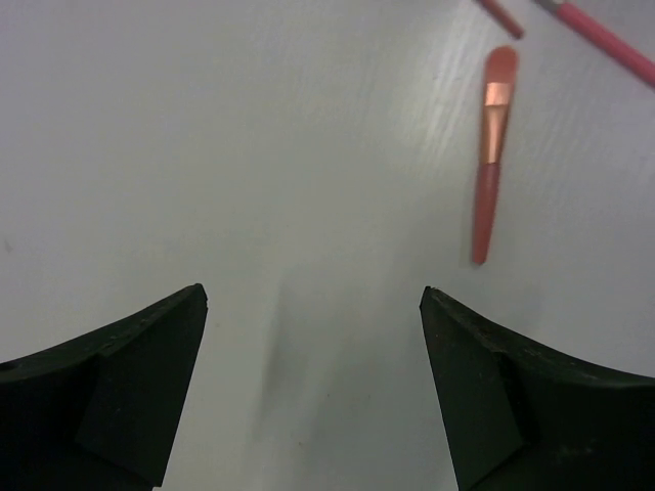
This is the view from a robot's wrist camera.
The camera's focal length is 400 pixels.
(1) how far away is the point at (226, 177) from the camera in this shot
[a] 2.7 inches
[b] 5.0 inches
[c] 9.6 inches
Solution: c
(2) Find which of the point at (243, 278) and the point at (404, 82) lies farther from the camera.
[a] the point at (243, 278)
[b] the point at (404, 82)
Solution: a
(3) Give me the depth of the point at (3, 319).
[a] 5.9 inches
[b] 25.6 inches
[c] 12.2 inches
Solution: c
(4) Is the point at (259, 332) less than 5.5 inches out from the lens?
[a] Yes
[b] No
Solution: b
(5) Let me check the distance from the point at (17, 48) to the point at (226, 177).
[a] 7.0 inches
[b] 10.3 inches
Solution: a
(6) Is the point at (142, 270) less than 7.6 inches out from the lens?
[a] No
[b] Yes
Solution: a
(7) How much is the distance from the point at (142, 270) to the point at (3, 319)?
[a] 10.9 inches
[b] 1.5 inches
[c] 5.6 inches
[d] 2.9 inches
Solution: c
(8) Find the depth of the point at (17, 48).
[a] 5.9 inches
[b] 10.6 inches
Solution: b
